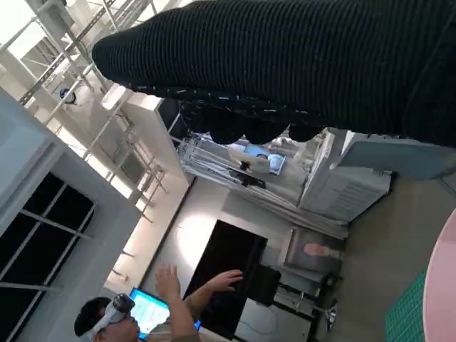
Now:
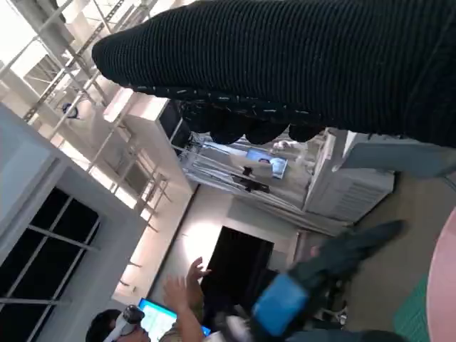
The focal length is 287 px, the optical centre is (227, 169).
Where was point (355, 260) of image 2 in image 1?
moved
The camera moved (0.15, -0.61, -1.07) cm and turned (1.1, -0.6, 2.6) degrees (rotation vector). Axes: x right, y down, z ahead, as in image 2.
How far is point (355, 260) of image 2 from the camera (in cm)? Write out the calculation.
Match in image 1: it moved, so can't triangulate
Depth ~ 28.1 cm
